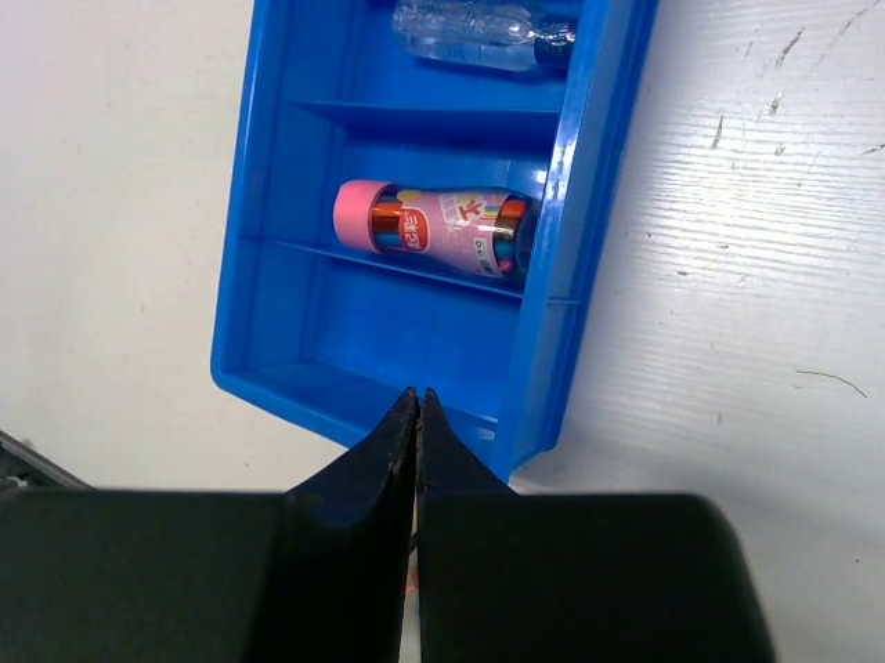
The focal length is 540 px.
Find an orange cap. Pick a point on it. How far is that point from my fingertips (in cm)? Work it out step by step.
Where the fingertips would meet: at (419, 400), depth ≈ 14.9 cm
Orange cap: at (357, 194), depth ≈ 31.6 cm
Ahead = object depth - fingertip depth = 31.6 - 14.9 = 16.7 cm
Right of the fingertips ≈ -4.4 cm
Down from the fingertips ≈ -10.2 cm
Straight-line distance = √(ahead² + right² + down²) = √(16.7² + (-4.4)² + (-10.2)²) = 20.1 cm
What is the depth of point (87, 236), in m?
0.547
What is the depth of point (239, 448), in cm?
44.5
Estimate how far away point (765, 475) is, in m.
0.256
